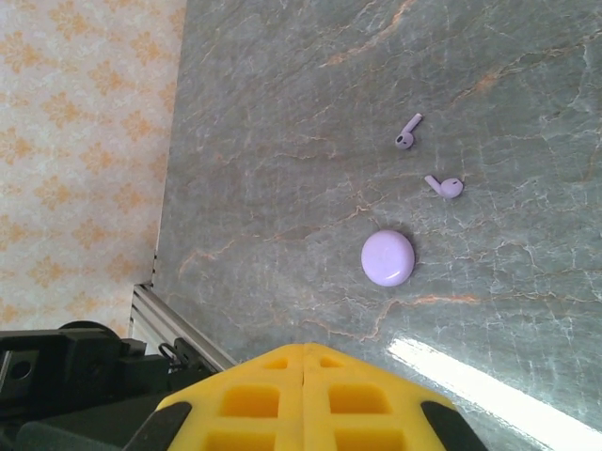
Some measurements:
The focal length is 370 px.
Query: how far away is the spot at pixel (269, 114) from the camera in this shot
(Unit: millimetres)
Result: ~466 mm.
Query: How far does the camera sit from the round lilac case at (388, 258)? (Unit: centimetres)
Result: ~31.5 cm.
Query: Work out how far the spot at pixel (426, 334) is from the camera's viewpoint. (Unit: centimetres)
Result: ~30.9 cm.
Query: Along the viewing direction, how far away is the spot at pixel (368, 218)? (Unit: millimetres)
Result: ~355 mm.
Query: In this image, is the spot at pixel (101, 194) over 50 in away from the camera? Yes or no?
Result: No.
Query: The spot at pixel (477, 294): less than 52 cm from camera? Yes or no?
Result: Yes.
